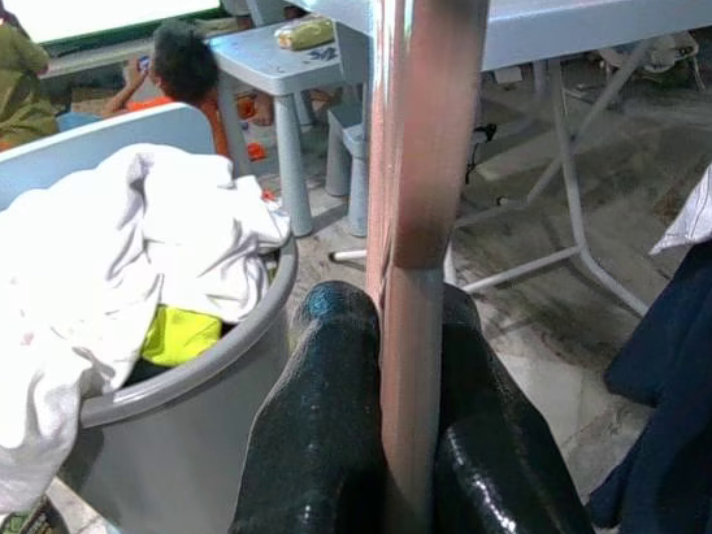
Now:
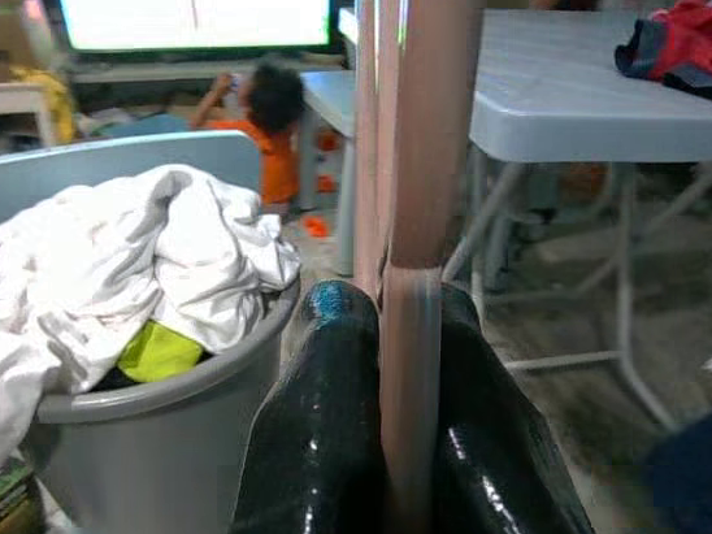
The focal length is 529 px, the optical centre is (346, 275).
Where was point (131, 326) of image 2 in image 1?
[144, 315]
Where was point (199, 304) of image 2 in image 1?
[205, 278]
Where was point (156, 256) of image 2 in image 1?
[146, 241]
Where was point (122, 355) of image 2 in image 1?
[144, 344]
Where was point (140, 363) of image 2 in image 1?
[165, 348]
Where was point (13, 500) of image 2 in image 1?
[37, 532]
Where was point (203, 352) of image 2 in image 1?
[222, 324]
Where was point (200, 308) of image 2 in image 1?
[208, 281]
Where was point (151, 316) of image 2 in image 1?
[160, 301]
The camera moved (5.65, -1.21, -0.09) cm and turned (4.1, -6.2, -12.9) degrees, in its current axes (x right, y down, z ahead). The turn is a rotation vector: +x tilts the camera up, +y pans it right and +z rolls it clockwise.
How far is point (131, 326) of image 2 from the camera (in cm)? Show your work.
In image 1: (144, 315)
Lens distortion: small
Without the rotation = (144, 315) rotated by (-4.1, 6.2, 12.9) degrees = (198, 312)
Parallax in x = 198 - 131 = 67 px
Pixels from centre = 198 - 346 = -148 px
Depth = (focal length * move right - pixels from centre * move ahead) / parallax = (529 * 5.65 - (-148) * (-0.09)) / 67 = (2988.85 - 13.32) / 67 = 2975.53 / 67 = 44.4 cm
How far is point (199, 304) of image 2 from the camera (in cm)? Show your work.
In image 1: (205, 278)
Lens distortion: small
Without the rotation = (205, 278) rotated by (-4.1, 6.2, 12.9) degrees = (263, 291)
Parallax in x = 263 - 199 = 64 px
Pixels from centre = 263 - 346 = -83 px
Depth = (focal length * move right - pixels from centre * move ahead) / parallax = (529 * 5.65 - (-83) * (-0.09)) / 64 = (2988.85 - 7.47) / 64 = 2981.38 / 64 = 46.6 cm
